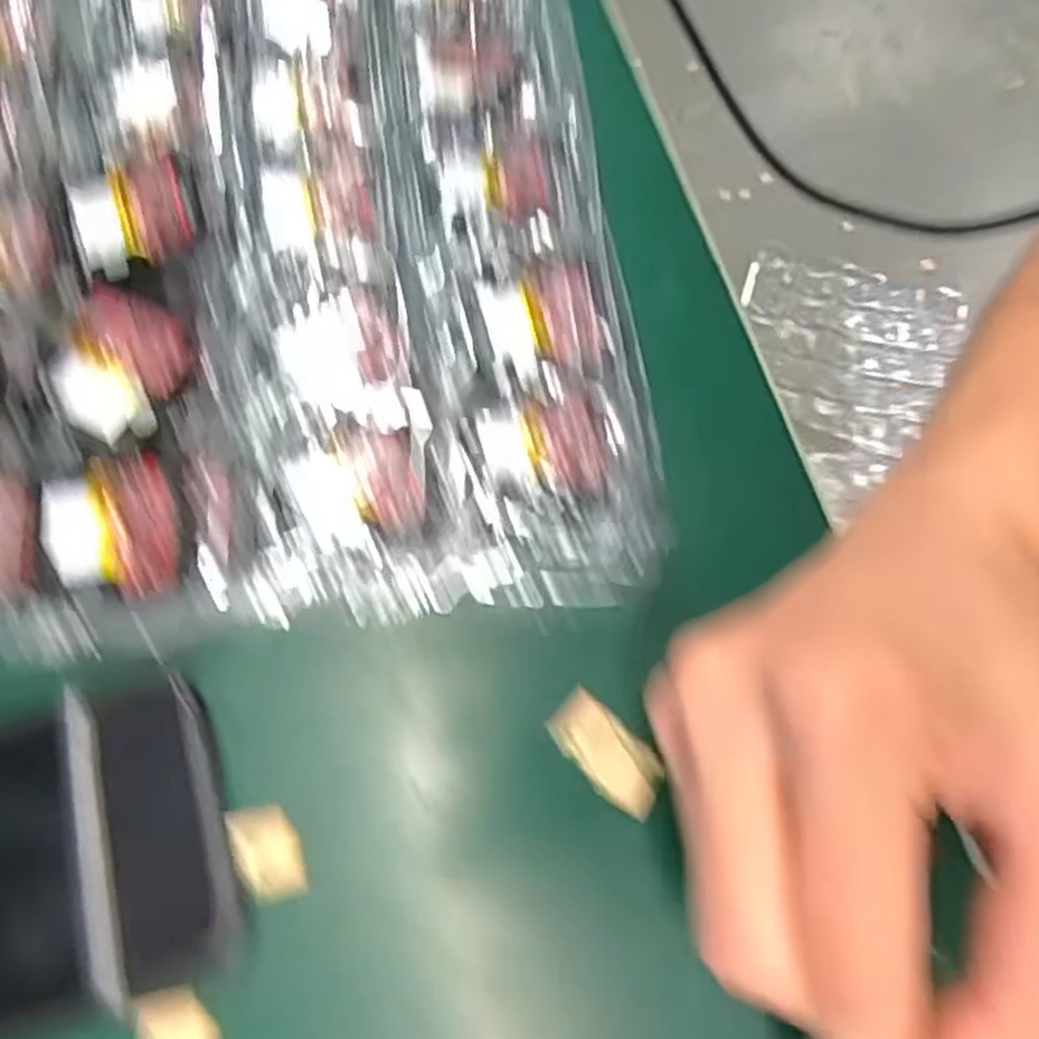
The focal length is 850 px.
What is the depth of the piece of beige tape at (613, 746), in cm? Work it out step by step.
Endpoints: (556, 710), (657, 800)
Real size ≈ 3.7 cm
Apparent size = sqrt((657 - 556)^2 + (800 - 710)^2) = 135 px
Depth = focal length * real size / apparent size = 850 * 3.7 / 135 = 23.3 cm
